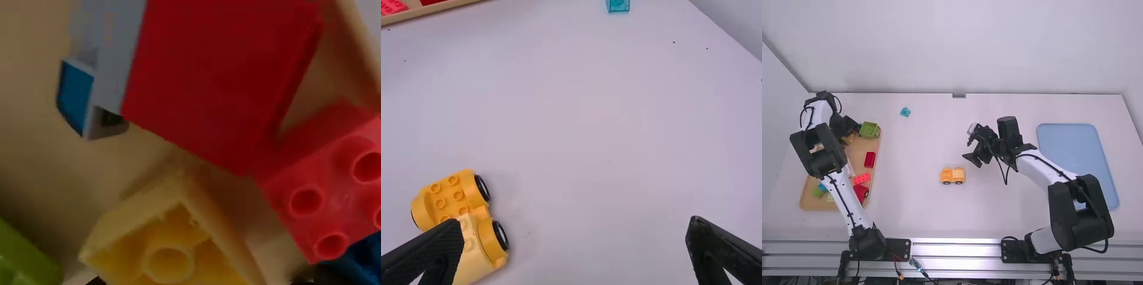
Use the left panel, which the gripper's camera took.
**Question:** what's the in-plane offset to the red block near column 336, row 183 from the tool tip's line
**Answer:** Slide 3.0 cm to the right and 4.0 cm up.

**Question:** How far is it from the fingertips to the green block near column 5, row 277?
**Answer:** roughly 6.3 cm

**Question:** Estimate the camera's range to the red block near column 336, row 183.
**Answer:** That's 7.2 cm.

